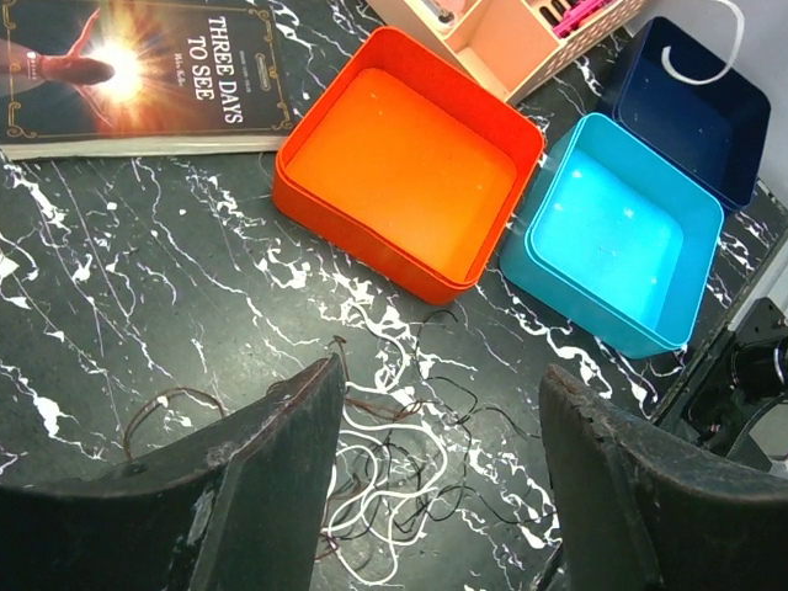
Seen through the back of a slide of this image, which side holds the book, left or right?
Right
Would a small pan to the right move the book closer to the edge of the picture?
Yes
